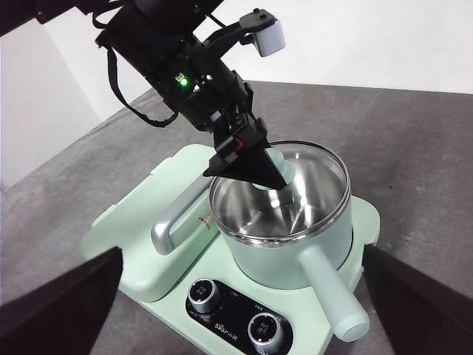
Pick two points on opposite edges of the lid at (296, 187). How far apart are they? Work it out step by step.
Physical size ≈ 15.2 cm
Edge pixels: (224, 232), (342, 160)
Apparent size = sqrt((342 - 224)^2 + (232 - 160)^2) = 138 px
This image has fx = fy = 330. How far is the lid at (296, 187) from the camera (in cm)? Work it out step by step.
Distance from the camera = focal length * physical size / apparent size = 330 * 15.2 / 138 = 36.3 cm
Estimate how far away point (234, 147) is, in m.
0.310
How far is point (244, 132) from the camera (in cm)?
30.5
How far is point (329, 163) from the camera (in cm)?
38.3
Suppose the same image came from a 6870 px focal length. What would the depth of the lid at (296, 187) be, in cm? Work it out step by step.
Distance from the camera = focal length * physical size / apparent size = 6870 * 15.2 / 138 = 756.7 cm
